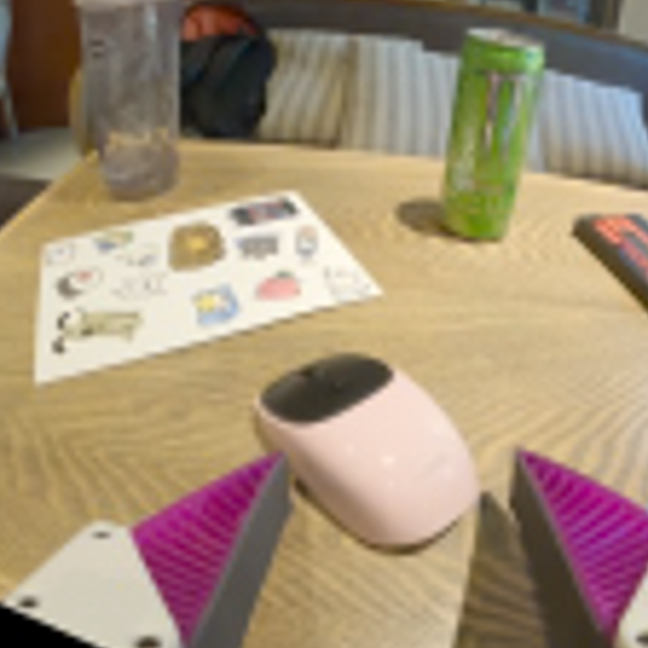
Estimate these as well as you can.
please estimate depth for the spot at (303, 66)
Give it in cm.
about 117.4 cm
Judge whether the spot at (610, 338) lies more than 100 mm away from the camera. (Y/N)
Y
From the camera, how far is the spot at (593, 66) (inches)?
about 44.0 in
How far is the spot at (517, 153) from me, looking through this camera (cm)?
about 32.1 cm
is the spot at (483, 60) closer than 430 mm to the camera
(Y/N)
Y
